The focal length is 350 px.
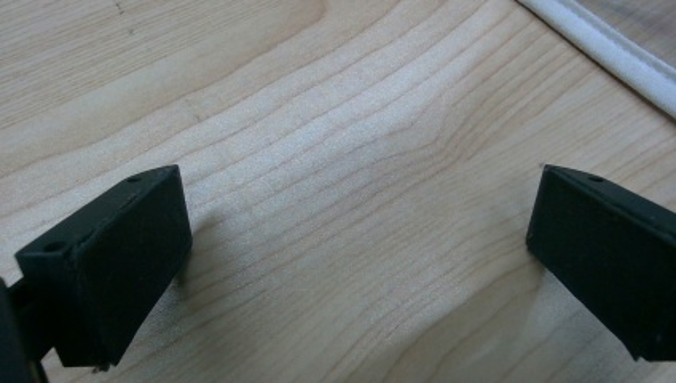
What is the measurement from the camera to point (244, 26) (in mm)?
124

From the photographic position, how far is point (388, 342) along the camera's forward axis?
0.087 meters

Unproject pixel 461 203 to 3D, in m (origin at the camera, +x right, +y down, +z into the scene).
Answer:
(0.036, 0.003, 0.101)

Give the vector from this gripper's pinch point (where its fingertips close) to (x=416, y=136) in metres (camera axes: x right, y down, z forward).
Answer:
(0.020, -0.013, 0.001)

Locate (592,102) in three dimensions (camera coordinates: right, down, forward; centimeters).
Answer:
(8.5, -3.0, 11.5)

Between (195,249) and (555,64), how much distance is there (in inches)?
5.22

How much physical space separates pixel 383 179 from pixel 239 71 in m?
0.061

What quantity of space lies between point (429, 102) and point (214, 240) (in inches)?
3.11

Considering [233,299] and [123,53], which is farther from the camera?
[123,53]

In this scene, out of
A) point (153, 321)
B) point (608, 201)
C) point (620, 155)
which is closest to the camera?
point (608, 201)

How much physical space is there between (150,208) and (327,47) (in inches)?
3.21

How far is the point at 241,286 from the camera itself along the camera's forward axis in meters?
0.091

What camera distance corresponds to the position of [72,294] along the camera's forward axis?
0.054 m

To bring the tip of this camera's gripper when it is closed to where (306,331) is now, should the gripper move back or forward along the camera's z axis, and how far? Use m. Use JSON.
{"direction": "back", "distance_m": 0.020}

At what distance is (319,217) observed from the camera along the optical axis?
9.8cm

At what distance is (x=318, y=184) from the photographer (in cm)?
10.2

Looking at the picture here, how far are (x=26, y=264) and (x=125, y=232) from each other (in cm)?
1.5

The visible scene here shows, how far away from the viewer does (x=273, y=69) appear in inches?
4.60

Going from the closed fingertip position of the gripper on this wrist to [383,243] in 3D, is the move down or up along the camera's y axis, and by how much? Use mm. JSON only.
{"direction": "down", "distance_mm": 19}

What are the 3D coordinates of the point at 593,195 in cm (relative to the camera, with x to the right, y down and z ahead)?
(4.9, 0.1, 6.6)

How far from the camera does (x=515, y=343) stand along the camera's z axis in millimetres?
87

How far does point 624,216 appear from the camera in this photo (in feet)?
0.197

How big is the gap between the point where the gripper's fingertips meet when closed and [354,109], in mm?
22

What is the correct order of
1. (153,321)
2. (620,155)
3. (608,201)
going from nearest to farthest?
(608,201) < (153,321) < (620,155)

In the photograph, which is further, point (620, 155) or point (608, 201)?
point (620, 155)

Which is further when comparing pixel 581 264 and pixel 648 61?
pixel 648 61

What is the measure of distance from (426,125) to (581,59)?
0.211 feet
